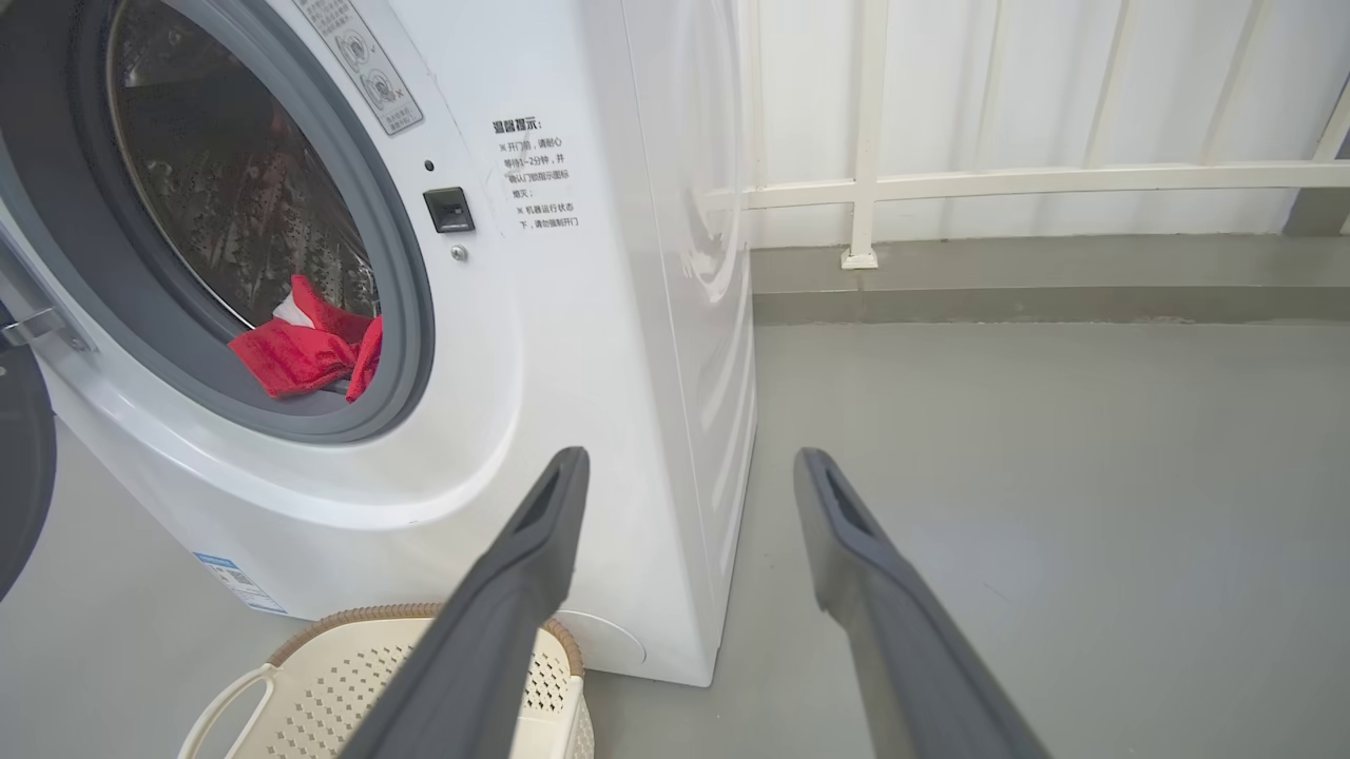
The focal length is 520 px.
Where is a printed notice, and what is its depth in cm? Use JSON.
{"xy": [532, 151], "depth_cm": 20.4}
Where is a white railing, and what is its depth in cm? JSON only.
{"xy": [1099, 177], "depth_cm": 75.8}
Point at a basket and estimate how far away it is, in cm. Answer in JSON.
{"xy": [330, 670], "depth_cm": 43.0}
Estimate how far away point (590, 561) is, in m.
0.359
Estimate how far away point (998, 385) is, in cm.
71.3
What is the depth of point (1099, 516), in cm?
53.0
